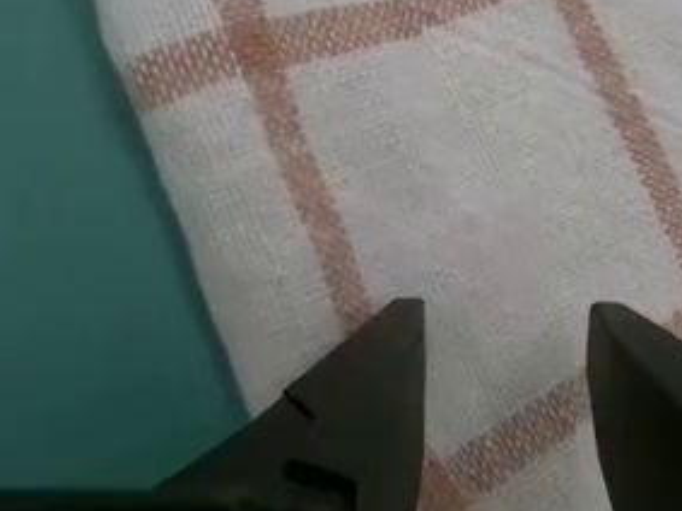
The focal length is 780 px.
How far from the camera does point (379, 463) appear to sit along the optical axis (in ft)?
0.22

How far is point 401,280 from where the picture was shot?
0.12 m

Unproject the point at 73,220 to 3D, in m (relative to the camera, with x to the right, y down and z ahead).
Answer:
(-0.036, -0.005, 0.109)

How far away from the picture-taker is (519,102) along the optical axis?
0.398 feet

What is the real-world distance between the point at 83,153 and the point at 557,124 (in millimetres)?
72

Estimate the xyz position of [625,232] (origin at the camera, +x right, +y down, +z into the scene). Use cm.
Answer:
(4.7, -0.4, 12.2)

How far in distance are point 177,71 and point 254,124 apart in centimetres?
1.3

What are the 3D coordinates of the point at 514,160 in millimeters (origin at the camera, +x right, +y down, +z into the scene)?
(28, -15, 120)

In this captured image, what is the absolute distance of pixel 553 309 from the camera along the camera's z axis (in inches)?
4.67

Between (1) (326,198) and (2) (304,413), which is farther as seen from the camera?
(1) (326,198)

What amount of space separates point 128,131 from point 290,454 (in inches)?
2.47

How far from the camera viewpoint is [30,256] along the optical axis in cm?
10.8

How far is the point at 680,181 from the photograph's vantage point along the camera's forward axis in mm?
125

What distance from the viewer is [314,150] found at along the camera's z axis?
114 millimetres

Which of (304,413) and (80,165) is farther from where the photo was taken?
(80,165)

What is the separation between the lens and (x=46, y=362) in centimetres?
10.6

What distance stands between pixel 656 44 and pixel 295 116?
0.07 metres

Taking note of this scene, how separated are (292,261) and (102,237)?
0.03 m

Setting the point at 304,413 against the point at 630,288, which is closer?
the point at 304,413

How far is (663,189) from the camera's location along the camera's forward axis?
0.408ft

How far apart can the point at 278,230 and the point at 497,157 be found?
0.04 metres
